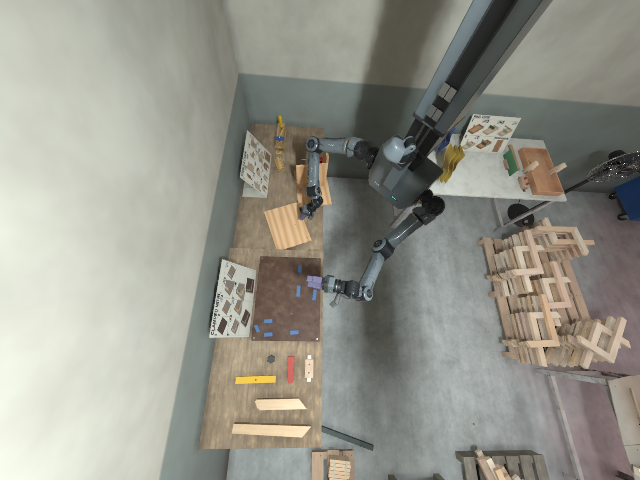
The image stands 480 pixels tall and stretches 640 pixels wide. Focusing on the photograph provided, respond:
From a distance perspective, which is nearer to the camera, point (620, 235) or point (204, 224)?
point (204, 224)

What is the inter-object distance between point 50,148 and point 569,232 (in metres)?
3.664

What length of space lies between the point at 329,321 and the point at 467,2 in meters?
2.471

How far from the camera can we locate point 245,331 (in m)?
1.473

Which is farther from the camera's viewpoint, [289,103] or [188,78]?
[289,103]

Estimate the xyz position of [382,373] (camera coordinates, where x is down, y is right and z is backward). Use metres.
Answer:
(1.230, 0.576, -2.222)

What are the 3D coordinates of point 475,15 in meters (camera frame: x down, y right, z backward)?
(-0.607, 0.421, -0.652)

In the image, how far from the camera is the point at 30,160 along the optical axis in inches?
18.21

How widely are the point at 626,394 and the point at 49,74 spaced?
334.8 cm

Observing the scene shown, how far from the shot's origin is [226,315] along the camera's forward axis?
136.0cm

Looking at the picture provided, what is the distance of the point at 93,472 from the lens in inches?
25.06

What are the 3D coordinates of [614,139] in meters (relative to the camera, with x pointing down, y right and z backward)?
(-0.962, 2.818, -2.307)

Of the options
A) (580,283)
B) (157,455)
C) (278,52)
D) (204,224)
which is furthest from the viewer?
(580,283)

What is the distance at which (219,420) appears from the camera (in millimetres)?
1338

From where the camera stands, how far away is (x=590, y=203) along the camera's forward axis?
309.5cm

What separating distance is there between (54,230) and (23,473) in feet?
1.573

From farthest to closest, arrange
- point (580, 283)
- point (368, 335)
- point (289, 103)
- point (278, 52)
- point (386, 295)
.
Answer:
point (580, 283) > point (386, 295) > point (368, 335) > point (289, 103) > point (278, 52)

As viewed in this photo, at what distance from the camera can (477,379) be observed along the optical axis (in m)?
2.264

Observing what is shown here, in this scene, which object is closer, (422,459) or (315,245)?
(315,245)

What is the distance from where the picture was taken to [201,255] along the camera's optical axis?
125.3 cm

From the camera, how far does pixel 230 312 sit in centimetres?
138.9

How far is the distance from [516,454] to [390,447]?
1.047 meters

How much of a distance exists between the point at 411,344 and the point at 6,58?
272.9 cm
